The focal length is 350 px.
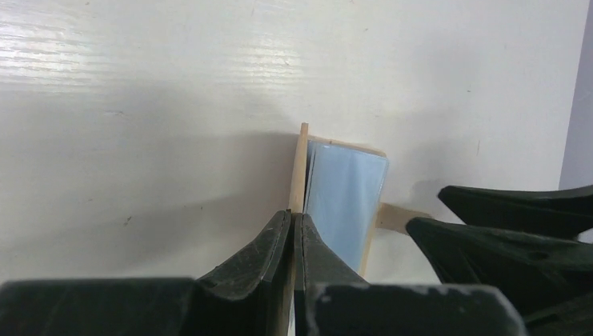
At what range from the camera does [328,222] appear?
24.6 cm

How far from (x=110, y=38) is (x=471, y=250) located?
221mm

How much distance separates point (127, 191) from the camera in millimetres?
166

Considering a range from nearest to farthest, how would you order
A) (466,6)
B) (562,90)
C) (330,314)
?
(330,314)
(466,6)
(562,90)

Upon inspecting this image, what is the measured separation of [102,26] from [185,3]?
0.039 m

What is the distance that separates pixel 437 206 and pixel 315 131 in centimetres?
17.6

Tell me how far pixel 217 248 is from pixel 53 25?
12.8 cm

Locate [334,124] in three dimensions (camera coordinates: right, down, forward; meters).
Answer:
(0.026, -0.030, 0.239)

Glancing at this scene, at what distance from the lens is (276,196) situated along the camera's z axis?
218mm

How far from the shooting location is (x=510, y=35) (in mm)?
379

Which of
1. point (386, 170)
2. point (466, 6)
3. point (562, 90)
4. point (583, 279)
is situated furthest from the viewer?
point (562, 90)

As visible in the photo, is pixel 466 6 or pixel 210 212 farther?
pixel 466 6

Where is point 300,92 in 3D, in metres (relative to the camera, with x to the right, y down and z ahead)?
(0.003, -0.047, 0.218)

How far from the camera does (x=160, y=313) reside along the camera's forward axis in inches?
1.26

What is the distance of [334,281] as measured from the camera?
0.077 metres

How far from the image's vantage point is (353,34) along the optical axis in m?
0.238

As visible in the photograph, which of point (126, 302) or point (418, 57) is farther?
point (418, 57)

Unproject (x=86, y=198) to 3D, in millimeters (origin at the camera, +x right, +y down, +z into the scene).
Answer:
(-93, 13, 155)

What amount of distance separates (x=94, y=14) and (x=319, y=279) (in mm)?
145

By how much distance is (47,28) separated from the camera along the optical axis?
14.0 cm

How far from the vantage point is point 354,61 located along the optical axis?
24.2 centimetres

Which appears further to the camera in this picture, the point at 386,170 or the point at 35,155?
the point at 386,170

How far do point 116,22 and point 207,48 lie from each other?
0.042 m
